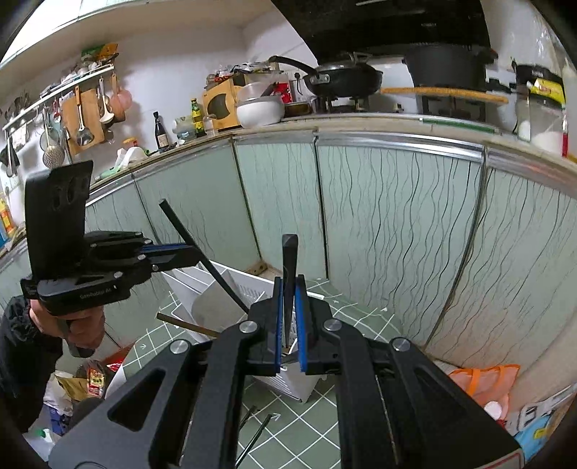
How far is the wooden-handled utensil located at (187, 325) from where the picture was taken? 18.4 cm
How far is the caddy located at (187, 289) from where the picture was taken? 26.6 cm
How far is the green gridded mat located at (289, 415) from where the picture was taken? 24.6 cm
